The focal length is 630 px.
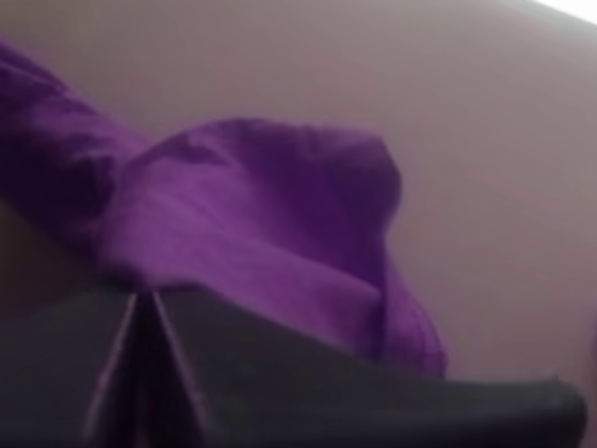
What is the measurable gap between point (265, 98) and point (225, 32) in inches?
4.24

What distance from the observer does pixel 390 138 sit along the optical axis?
568mm

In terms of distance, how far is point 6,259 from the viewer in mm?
596

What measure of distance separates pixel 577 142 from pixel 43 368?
55.4 cm

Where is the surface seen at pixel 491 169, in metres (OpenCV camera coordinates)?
(0.170, -0.042, 0.535)

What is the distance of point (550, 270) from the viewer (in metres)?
0.489

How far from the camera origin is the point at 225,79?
0.636 m

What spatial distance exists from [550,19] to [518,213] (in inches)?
8.47

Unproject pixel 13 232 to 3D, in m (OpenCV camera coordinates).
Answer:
(-0.292, 0.014, 0.609)

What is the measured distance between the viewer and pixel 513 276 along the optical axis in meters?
0.494

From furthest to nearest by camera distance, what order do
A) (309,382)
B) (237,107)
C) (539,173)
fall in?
1. (237,107)
2. (539,173)
3. (309,382)

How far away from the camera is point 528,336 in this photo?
0.472 meters

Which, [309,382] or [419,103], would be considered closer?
[309,382]

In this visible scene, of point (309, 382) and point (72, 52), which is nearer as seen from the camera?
point (309, 382)

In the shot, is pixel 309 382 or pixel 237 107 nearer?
pixel 309 382

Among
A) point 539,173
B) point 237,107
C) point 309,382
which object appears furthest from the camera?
point 237,107

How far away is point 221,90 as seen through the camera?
630mm

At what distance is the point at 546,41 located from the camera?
0.574m

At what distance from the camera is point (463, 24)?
603 millimetres

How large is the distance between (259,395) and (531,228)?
1.635 feet

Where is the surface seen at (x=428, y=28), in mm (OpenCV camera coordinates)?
(138, -191, 611)

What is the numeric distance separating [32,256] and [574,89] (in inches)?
21.73

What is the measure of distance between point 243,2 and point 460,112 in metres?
0.281
